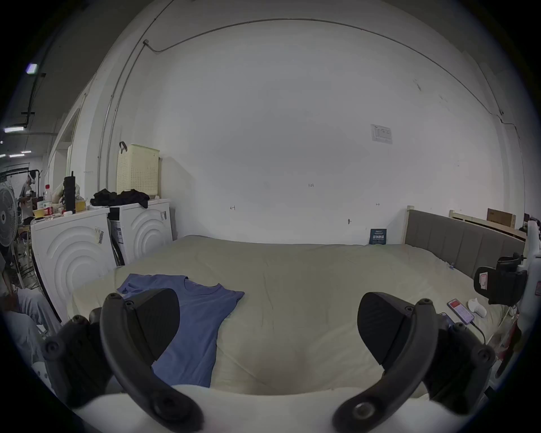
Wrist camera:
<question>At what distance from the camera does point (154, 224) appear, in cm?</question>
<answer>106.6</answer>
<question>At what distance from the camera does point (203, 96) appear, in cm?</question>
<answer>118.9</answer>
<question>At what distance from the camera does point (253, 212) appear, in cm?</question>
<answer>130.6</answer>
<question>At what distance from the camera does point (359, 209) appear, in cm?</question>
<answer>120.2</answer>
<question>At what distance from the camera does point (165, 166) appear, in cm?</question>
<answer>134.4</answer>
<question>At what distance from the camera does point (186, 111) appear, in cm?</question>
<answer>122.9</answer>
